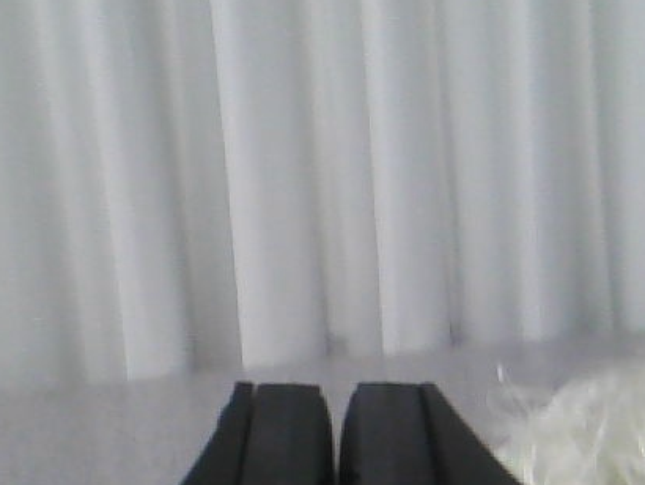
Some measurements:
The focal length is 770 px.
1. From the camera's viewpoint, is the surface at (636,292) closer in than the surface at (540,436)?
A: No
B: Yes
A
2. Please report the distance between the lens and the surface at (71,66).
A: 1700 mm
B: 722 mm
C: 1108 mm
B
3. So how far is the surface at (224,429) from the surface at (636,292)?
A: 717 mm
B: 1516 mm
A
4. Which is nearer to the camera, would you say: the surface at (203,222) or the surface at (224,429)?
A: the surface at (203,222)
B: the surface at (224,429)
B
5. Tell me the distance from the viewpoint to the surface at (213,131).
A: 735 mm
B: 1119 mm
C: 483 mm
A
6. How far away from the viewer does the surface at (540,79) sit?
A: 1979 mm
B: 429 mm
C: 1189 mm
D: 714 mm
D
